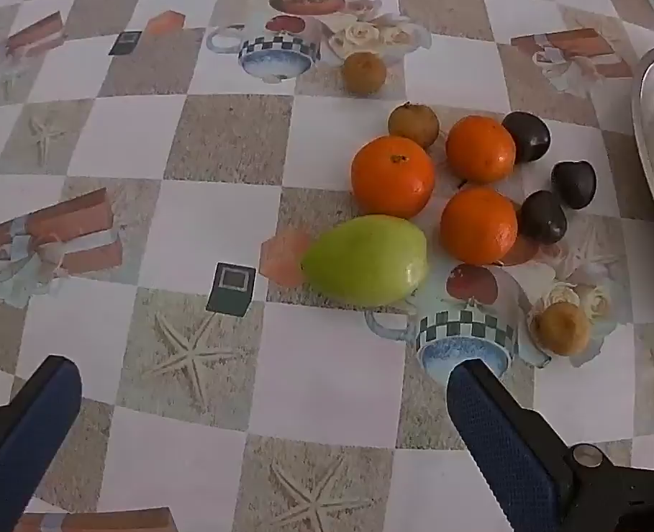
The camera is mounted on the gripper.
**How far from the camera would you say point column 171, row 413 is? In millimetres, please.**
190 mm.

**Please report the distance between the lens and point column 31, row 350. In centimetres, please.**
19.7 cm.

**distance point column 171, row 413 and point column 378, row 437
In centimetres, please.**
9.5 cm.

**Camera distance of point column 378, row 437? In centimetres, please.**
18.7 cm.

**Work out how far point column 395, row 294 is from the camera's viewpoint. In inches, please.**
7.3 in.

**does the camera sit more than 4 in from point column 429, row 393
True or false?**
True.

